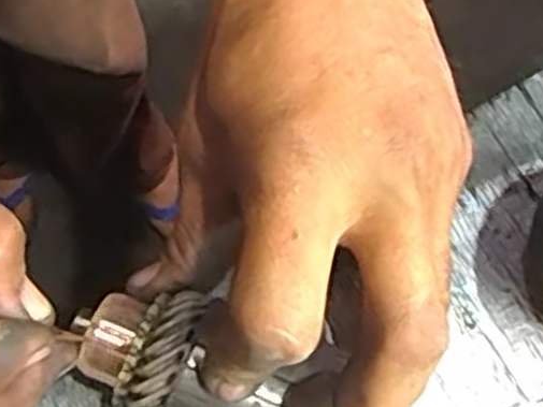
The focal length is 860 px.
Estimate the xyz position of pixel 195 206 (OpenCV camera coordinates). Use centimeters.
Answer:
(-2.4, 0.1, 26.7)

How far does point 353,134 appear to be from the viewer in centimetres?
21.6

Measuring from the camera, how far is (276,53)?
0.227 meters

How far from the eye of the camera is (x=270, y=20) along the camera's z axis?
0.233 metres

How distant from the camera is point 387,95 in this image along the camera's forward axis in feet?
0.744

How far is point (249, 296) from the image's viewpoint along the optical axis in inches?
7.85

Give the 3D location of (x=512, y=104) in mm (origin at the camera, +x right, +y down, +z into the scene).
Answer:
(89, -36, 321)

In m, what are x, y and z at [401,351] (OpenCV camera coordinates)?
(0.031, 0.035, 0.202)

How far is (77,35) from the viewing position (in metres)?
0.727

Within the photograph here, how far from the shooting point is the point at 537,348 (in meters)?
0.297

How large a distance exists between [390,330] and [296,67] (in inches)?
2.82

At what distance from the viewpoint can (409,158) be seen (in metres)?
0.220

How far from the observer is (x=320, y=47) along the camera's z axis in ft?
0.745

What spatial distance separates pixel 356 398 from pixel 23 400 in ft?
0.304

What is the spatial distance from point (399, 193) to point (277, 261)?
1.45 inches

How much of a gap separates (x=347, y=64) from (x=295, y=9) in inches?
0.87
